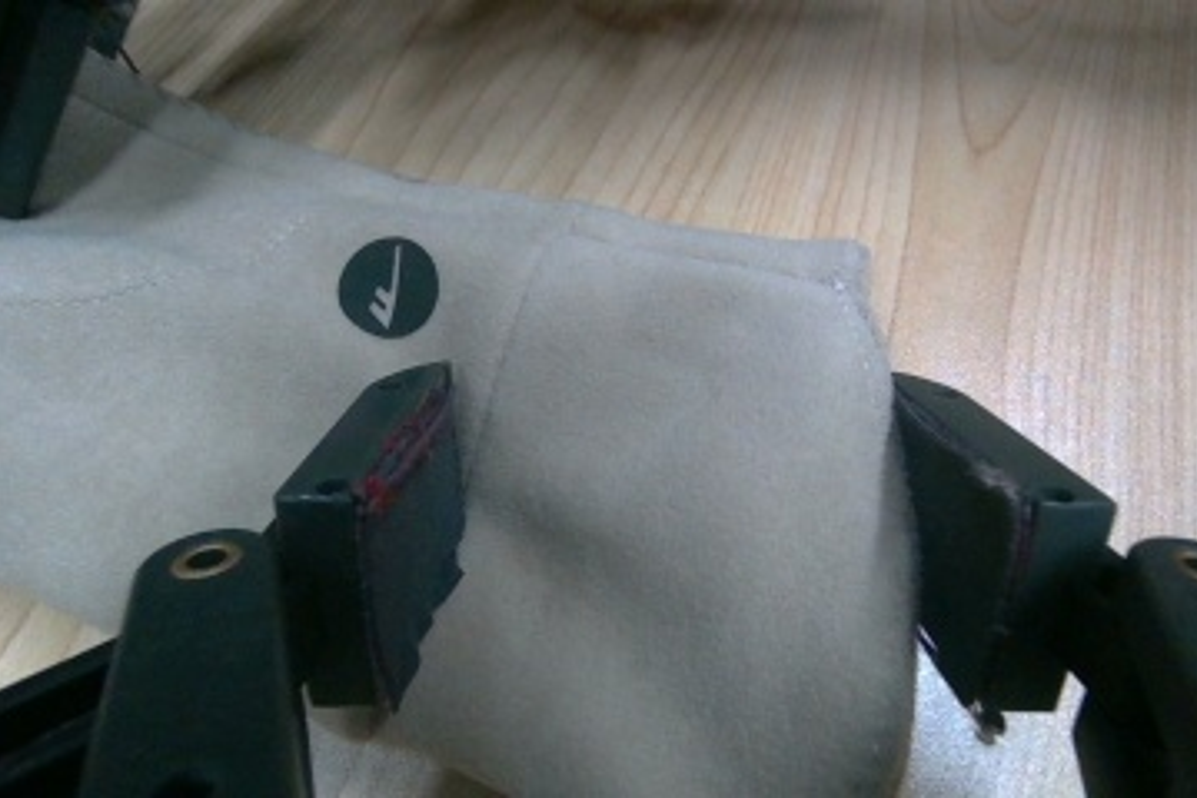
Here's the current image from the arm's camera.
the small dark round badge, width
Use millimetres. Format: JSON
=> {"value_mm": 16}
The small dark round badge — depth in millimetres? Format: JSON
=> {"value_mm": 113}
